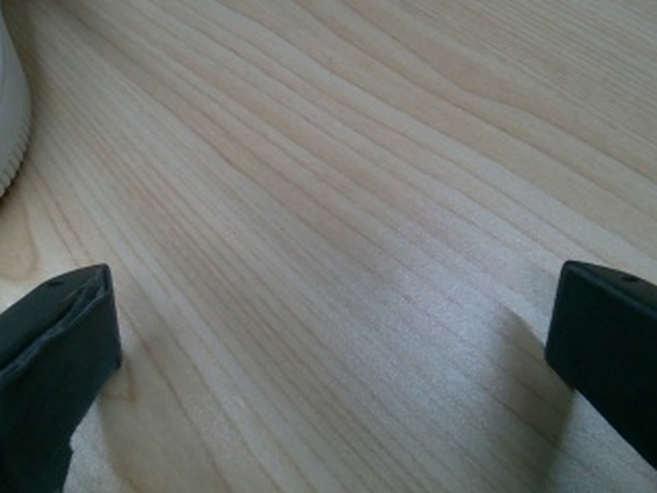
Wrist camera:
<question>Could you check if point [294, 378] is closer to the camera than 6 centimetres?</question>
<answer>no</answer>
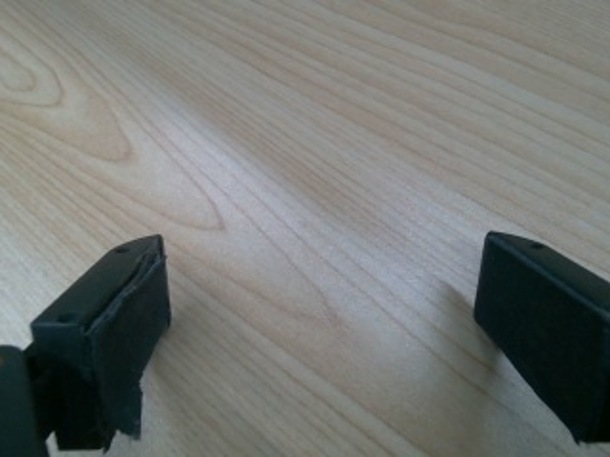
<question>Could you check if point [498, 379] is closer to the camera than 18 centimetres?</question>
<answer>yes</answer>
